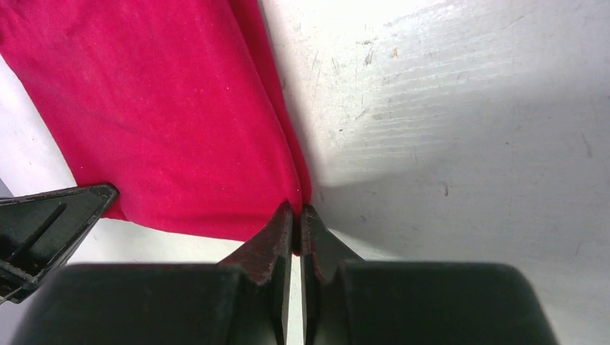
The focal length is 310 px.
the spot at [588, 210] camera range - 86 mm
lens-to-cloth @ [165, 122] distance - 165 mm
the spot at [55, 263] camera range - 230 mm
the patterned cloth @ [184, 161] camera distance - can't see any patterned cloth
